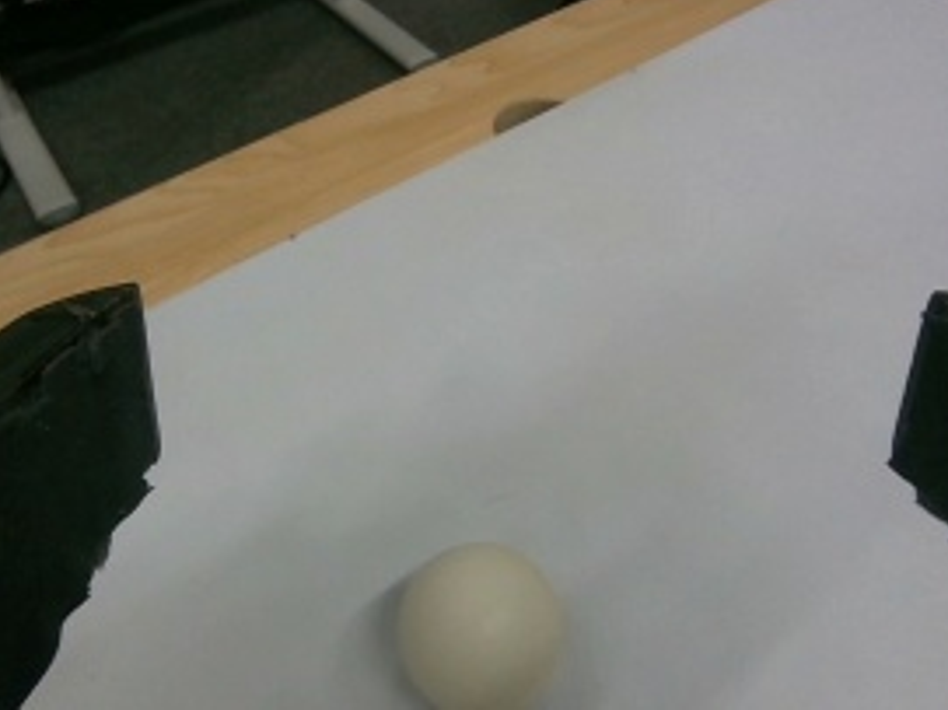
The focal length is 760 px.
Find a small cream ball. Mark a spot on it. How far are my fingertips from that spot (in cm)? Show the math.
Where the fingertips would meet: pixel (519, 342), depth ~ 11.4 cm
Small cream ball: pixel (477, 624), depth ~ 16.9 cm
Ahead = object depth - fingertip depth = 16.9 - 11.4 = 5.5 cm
Right of the fingertips ~ -0.5 cm
Down from the fingertips ~ 6.7 cm
Total distance = sqrt(ahead**2 + right**2 + down**2) = sqrt(5.5**2 + (-0.5)**2 + 6.7**2) = 8.7 cm
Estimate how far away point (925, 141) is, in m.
0.344
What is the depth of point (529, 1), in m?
1.765
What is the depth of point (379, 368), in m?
0.264
